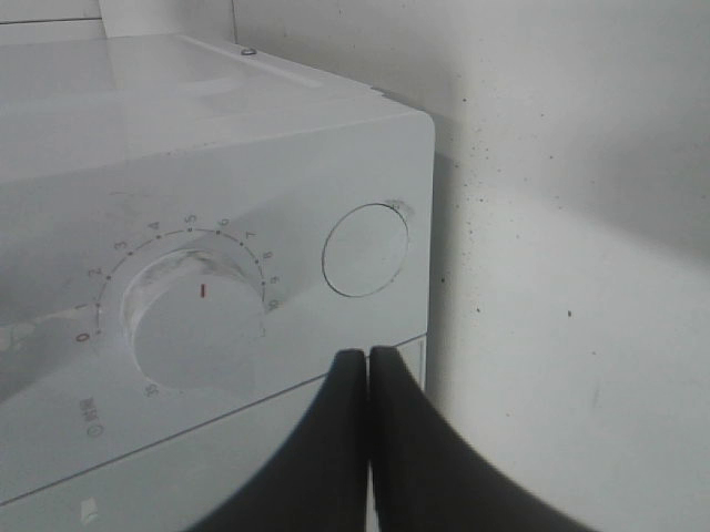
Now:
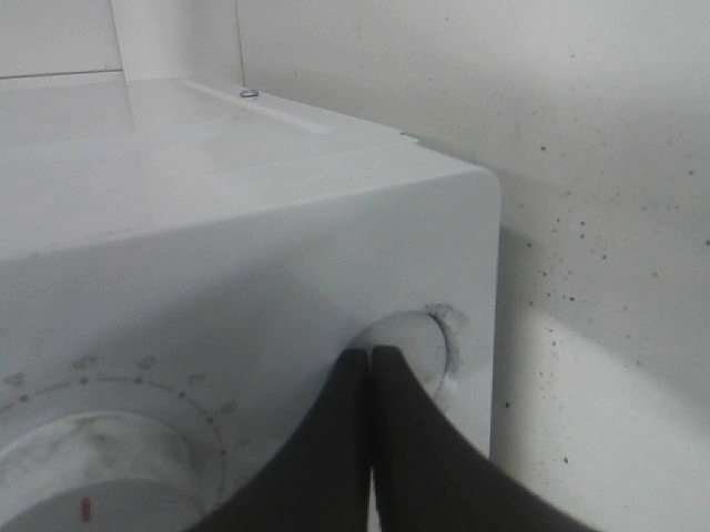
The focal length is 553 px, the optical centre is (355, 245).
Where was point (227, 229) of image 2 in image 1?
[269, 144]
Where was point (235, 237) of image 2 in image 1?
[273, 149]
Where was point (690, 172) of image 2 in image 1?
[543, 114]
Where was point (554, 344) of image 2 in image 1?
[471, 232]
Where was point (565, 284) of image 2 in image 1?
[477, 191]
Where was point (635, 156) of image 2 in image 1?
[515, 105]
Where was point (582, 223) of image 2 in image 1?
[487, 149]
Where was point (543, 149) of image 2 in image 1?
[464, 100]
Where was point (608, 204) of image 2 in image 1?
[501, 136]
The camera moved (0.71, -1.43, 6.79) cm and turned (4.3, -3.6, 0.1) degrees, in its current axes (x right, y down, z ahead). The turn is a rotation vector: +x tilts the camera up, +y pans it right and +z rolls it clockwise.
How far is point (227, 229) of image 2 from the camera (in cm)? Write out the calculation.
Match in image 1: (269, 144)
Lens distortion: small
With the camera's turn undone = (269, 144) rotated by (-4.3, 3.6, -0.1) degrees = (305, 187)
Parallax in x = 305 - 227 = 78 px
Pixels from centre = 305 - 355 = -50 px
Depth = (focal length · move right - pixels from centre · move ahead) / parallax = (553 · 0.71 - (-50) · 6.79) / 78 = (392.63 - (-339.5)) / 78 = 732.13 / 78 = 9.4 cm
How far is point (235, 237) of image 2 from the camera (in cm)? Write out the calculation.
Match in image 1: (273, 149)
Lens distortion: small
With the camera's turn undone = (273, 149) rotated by (-4.3, 3.6, -0.1) degrees = (309, 192)
Parallax in x = 309 - 235 = 74 px
Pixels from centre = 309 - 355 = -46 px
Depth = (focal length · move right - pixels from centre · move ahead) / parallax = (553 · 0.71 - (-46) · 6.79) / 74 = (392.63 - (-312.34)) / 74 = 704.97 / 74 = 9.5 cm
